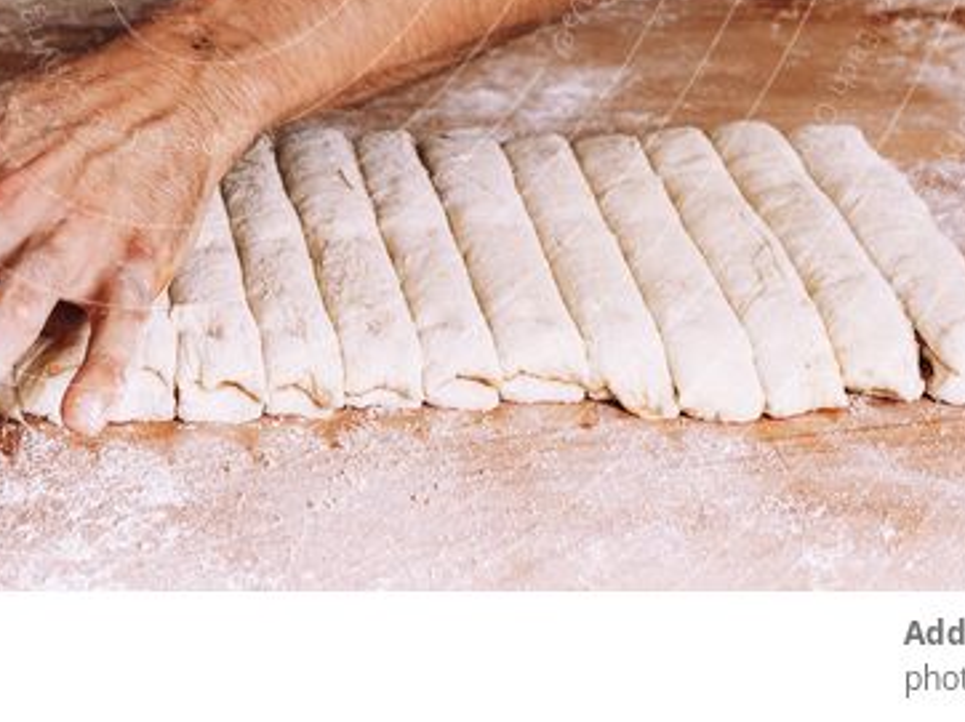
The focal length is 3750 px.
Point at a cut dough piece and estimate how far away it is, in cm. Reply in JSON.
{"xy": [675, 283], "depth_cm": 131.3}
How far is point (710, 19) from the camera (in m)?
1.571
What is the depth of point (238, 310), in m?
1.290
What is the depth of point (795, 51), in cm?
154.5
